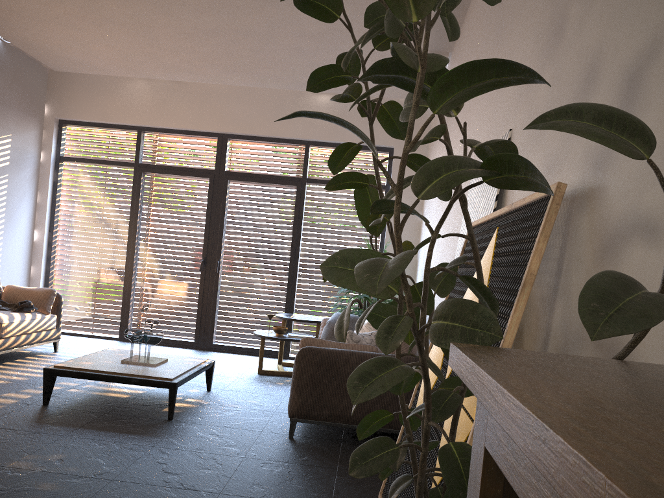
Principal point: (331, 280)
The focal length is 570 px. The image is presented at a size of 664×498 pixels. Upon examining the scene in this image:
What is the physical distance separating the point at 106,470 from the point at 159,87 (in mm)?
5736

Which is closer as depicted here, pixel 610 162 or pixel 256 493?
pixel 610 162

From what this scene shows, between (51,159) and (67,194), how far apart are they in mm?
486

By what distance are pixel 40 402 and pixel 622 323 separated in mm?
4702

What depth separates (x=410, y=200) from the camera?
24.3ft

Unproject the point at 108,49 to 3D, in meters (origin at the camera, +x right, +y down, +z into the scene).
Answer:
(-2.46, -2.54, 6.32)

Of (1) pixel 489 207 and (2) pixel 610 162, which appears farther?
(1) pixel 489 207

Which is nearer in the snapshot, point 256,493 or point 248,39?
point 256,493

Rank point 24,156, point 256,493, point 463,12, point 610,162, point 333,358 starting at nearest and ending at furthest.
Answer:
point 610,162, point 256,493, point 333,358, point 463,12, point 24,156

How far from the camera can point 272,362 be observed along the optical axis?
727 centimetres

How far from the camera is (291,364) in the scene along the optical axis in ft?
23.3

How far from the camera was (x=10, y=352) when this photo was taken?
20.7 ft

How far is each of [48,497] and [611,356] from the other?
8.84ft

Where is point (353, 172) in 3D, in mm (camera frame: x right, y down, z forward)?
(65, -330, 1759)

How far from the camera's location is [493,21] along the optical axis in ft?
11.6

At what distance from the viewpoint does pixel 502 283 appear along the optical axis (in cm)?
206

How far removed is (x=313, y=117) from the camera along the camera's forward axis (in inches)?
39.4

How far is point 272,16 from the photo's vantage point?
16.6 feet

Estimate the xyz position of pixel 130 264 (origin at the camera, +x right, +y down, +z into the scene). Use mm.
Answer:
(-2729, -221, 7758)

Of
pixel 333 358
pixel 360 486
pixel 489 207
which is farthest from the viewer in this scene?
pixel 333 358

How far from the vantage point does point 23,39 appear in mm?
6257

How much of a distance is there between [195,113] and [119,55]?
129 cm

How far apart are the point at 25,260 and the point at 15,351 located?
67.5 inches
